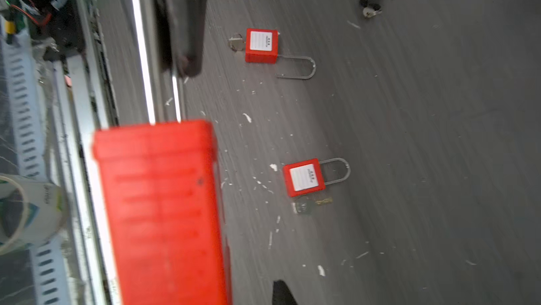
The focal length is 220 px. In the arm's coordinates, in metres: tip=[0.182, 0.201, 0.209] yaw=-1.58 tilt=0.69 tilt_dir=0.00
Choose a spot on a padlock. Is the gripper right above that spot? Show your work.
Padlock: pixel (303, 176)
Spot straight below the gripper: (244, 240)
Error right in the image ≈ 0.076 m
Error up in the image ≈ 0.074 m
Image right, in the arm's axes = (cos(yaw), sin(yaw)) = (cos(-1.58), sin(-1.58)) = (-0.009, -1.000)
Image up, in the arm's axes = (-sin(yaw), cos(yaw)) = (1.000, -0.009)
Move = error right · image right + error up · image up = 0.076 · (-0.009, -1.000) + 0.074 · (1.000, -0.009) = (0.073, -0.077) m
Goal = tip + move = (0.182, 0.201) + (0.073, -0.077) = (0.255, 0.124) m
Length of the move = √(0.073² + (-0.077)²) = 0.106 m
Lined up (within 0.02 m)? 0.106 ≥ 0.02, so no
